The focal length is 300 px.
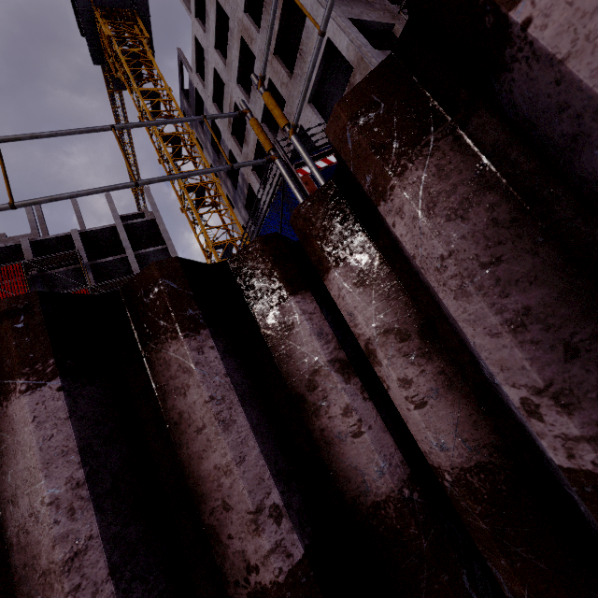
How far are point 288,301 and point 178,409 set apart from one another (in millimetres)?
631

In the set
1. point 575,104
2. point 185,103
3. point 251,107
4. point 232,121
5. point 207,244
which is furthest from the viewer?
point 185,103

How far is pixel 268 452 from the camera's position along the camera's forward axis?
1100mm

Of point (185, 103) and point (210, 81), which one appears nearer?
point (210, 81)

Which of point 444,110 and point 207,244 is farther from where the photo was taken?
point 207,244

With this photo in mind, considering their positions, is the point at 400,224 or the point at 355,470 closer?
the point at 400,224

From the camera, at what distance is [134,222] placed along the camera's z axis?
107 ft

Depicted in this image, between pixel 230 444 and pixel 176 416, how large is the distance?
25 centimetres

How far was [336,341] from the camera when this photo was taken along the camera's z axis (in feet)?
4.44

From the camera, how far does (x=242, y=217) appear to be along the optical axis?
2789 cm

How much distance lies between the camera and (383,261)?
4.02 feet

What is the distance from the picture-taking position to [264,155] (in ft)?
76.0

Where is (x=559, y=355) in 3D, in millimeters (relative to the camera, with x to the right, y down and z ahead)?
(614, 133, 706)

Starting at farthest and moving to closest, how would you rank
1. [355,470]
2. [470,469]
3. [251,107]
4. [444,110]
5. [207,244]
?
[251,107], [207,244], [355,470], [470,469], [444,110]

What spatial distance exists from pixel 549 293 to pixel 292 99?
18881 millimetres

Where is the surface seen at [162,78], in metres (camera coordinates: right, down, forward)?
(-11.07, -17.88, 24.19)

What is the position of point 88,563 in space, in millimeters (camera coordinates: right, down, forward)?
(-583, 733, 828)

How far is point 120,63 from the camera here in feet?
82.6

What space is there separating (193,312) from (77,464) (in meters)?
0.60

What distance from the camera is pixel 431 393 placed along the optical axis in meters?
1.12

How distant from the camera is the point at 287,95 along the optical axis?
1648 cm

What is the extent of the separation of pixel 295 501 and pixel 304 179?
12.4 ft

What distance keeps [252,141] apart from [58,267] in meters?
26.0
